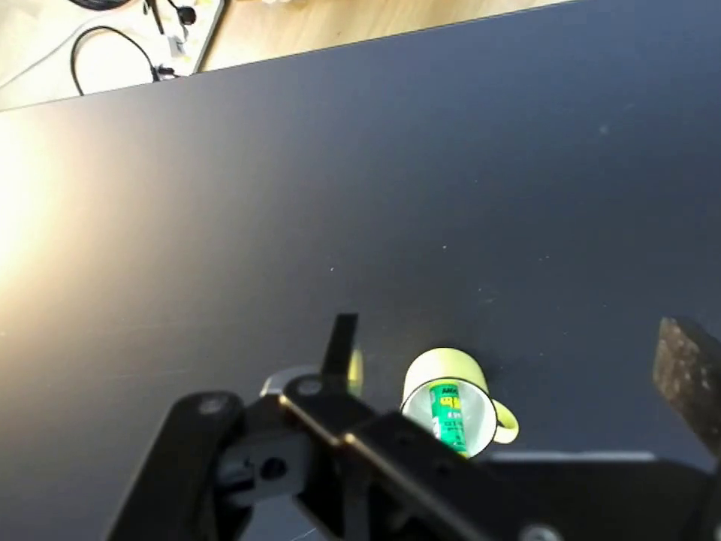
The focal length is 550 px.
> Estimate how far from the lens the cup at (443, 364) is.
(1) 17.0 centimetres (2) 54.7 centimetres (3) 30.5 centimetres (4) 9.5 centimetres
2
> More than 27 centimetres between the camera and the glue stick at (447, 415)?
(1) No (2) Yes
2
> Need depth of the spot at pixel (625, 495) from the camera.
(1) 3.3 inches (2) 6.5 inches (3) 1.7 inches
1
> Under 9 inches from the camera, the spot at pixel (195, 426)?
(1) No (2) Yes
2
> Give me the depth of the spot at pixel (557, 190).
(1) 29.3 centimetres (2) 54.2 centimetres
2
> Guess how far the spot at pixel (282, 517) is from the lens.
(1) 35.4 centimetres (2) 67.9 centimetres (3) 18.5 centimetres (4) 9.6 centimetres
2
